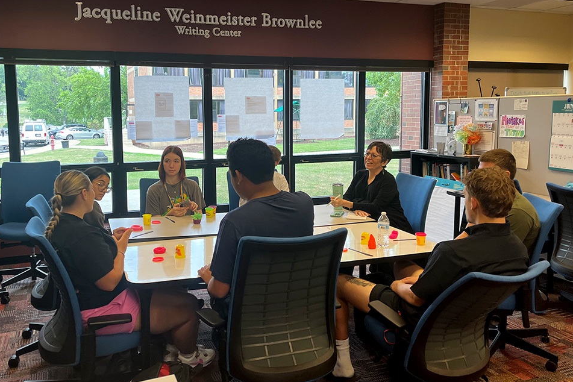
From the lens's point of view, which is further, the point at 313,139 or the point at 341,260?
the point at 313,139

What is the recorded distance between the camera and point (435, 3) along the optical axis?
20.5 ft

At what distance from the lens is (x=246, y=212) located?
2103mm

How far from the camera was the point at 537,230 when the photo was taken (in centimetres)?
282

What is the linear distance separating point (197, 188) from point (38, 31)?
237 centimetres

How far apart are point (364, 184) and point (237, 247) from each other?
2.29 meters

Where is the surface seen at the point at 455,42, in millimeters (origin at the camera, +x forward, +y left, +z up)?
(6370, -2152, 1888)

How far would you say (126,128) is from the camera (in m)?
5.38

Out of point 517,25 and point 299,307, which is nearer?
point 299,307

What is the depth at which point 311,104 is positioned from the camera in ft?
19.8

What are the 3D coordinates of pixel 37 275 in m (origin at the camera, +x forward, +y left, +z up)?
(4.40, 2.19, -0.74)

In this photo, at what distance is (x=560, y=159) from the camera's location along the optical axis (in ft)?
15.3

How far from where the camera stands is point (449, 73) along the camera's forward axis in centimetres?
637

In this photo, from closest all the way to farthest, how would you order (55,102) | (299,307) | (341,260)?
(299,307)
(341,260)
(55,102)

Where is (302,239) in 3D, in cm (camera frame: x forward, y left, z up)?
(186, -6, -18)

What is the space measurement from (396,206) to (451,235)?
1802 millimetres

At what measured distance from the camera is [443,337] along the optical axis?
6.91ft

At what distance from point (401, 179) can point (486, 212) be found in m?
2.10

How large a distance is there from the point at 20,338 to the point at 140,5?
3.41 meters

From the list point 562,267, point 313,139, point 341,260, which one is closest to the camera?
point 341,260

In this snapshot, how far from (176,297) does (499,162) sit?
2192 millimetres

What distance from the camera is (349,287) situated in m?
2.81

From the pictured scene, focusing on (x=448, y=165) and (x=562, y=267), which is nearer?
(x=562, y=267)
